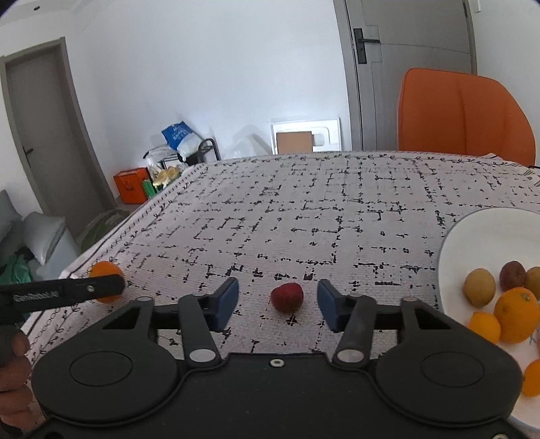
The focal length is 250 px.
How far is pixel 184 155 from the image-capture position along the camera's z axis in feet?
5.462

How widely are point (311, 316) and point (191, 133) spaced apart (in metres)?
1.867

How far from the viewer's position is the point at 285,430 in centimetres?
3.5

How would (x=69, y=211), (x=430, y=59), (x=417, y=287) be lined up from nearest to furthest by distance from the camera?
1. (x=417, y=287)
2. (x=430, y=59)
3. (x=69, y=211)

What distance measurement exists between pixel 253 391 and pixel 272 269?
0.171m

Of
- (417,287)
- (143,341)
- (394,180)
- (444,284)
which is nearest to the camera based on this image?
(143,341)

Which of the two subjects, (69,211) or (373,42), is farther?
(69,211)

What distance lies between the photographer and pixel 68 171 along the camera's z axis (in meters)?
1.753

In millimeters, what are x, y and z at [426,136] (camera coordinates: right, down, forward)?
(360, -211, 510)

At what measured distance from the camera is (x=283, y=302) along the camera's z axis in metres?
0.170

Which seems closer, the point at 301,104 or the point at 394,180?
the point at 394,180

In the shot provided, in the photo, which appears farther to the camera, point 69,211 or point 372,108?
point 69,211

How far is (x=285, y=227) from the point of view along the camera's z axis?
0.262 m

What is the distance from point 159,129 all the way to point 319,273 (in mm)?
2114

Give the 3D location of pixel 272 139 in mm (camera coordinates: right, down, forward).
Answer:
(-34, -567, 1644)

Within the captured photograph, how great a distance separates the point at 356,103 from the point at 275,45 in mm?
625

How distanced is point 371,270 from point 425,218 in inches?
3.73

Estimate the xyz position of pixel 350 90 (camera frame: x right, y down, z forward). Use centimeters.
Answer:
(44.6, -81.1, 134.0)

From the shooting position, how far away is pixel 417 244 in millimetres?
206

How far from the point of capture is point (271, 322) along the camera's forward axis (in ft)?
0.571

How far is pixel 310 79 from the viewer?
4.532 feet

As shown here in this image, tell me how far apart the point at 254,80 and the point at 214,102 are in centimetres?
35.3

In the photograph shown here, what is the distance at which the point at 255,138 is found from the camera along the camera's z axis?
5.632 feet
